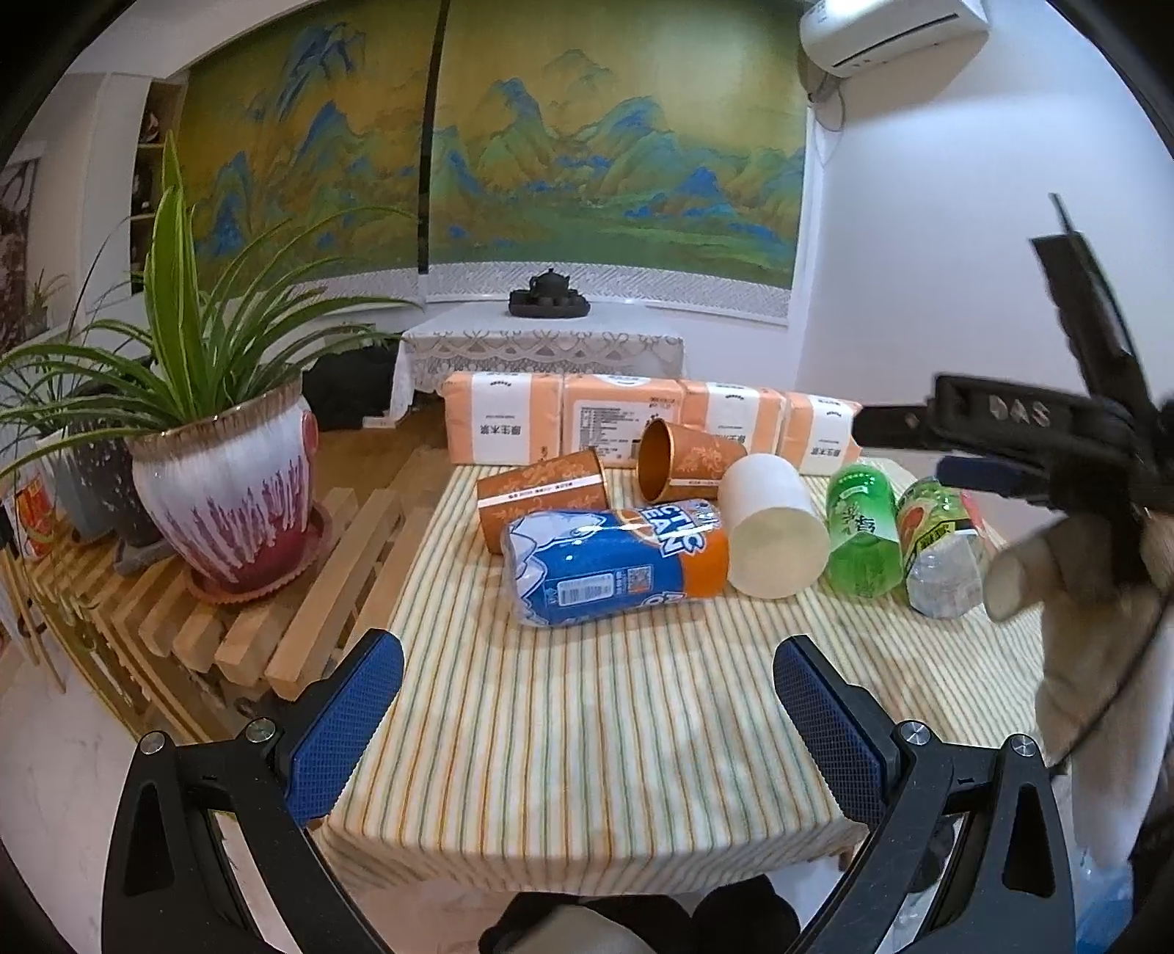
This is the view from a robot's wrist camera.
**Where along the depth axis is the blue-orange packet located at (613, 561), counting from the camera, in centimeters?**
Somewhere near 24.0cm.

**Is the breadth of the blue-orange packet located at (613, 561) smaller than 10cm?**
yes

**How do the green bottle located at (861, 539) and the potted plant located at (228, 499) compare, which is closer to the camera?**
The potted plant is in front.

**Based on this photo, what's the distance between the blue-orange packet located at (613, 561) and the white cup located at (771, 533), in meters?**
Just about 0.109m.

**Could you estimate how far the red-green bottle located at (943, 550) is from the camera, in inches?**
Maybe 9.9in.

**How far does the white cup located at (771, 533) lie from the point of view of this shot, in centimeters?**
27.1cm.

